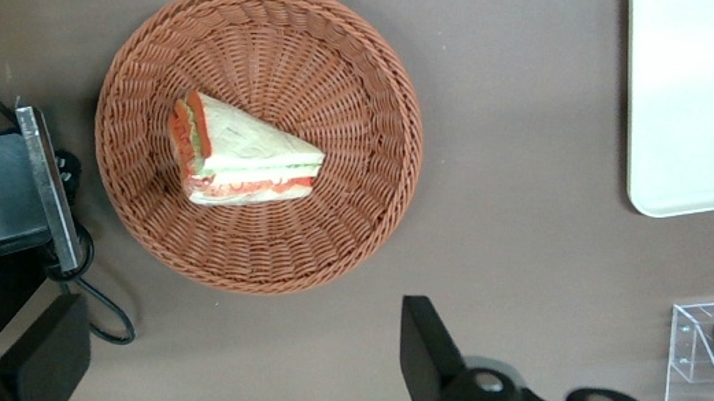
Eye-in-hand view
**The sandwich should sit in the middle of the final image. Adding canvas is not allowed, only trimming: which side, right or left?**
right

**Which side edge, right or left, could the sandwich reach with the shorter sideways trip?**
left

